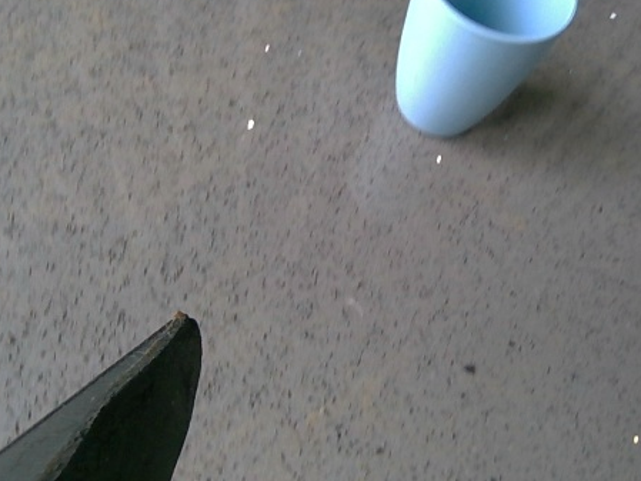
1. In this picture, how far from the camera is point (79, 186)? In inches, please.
Approximately 11.8 in.
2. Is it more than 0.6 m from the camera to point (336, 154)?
No.
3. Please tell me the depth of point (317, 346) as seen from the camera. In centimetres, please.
Approximately 28.2 cm.
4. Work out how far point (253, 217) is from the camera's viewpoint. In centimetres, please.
Approximately 30.5 cm.
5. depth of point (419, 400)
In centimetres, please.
Approximately 27.7 cm.
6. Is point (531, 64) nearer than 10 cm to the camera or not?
No.
